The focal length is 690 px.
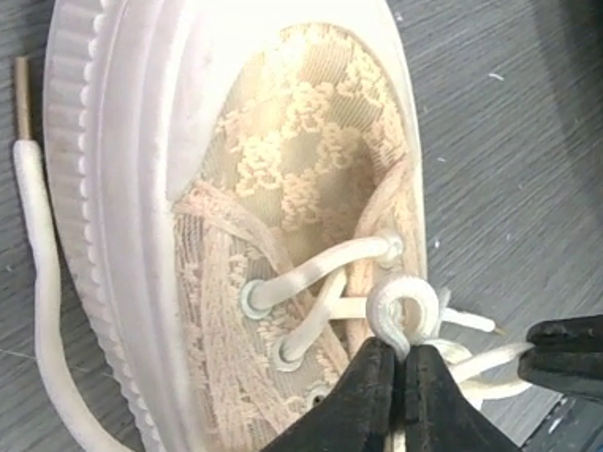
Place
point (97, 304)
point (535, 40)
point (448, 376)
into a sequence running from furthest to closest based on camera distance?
point (535, 40) → point (97, 304) → point (448, 376)

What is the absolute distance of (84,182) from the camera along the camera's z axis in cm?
15.7

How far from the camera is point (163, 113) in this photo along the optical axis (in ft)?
0.470

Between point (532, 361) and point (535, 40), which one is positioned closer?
point (532, 361)

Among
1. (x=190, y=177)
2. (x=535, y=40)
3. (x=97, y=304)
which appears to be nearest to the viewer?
(x=190, y=177)

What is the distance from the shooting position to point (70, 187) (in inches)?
6.34

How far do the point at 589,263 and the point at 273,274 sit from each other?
0.250 meters

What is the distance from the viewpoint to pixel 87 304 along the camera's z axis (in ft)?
0.562

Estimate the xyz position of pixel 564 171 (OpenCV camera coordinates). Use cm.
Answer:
(13.0, -2.7, 32.5)

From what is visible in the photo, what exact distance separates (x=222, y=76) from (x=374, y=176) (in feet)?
0.211

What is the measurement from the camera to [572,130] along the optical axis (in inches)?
12.81

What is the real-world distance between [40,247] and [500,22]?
0.664 feet

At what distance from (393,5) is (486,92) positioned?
0.062m

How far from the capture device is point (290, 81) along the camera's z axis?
16.3cm

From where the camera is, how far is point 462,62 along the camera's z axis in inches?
10.59

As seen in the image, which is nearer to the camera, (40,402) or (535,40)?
(40,402)

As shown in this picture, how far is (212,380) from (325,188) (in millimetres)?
64

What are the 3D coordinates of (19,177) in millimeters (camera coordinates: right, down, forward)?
(-64, -11, 171)

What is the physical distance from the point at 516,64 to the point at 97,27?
197mm

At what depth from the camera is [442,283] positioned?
0.274 metres

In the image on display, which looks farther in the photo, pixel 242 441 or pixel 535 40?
pixel 535 40

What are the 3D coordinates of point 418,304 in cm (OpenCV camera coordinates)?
(2.3, 1.5, 13.3)

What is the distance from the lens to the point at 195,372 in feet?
0.497
